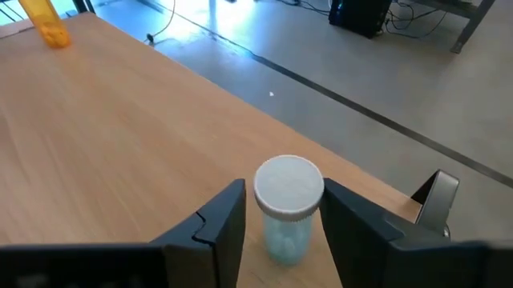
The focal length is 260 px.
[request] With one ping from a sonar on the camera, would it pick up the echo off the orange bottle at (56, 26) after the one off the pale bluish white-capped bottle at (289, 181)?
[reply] yes
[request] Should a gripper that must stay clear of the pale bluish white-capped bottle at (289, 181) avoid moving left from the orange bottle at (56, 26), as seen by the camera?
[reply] no
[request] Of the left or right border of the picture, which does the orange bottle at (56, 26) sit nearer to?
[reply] left
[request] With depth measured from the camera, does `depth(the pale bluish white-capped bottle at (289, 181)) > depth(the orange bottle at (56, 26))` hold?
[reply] no
